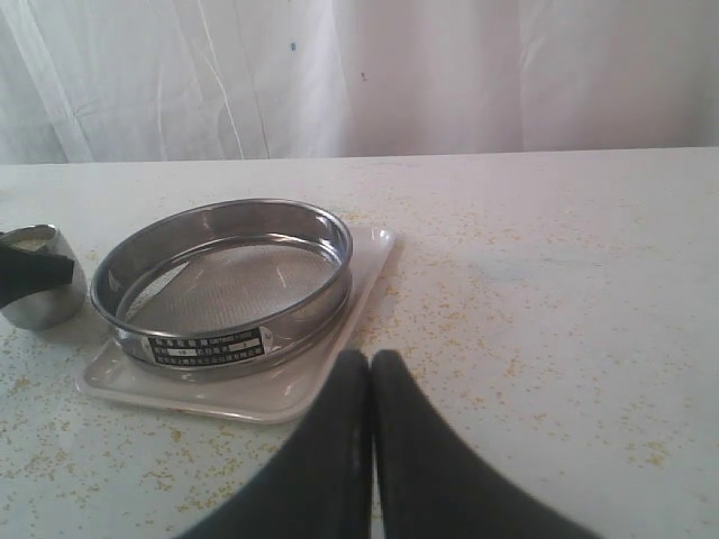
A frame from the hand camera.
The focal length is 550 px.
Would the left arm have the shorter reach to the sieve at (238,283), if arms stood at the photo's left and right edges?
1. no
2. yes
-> 2. yes
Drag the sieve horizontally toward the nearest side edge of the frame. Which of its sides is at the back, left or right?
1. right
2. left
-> 1. right
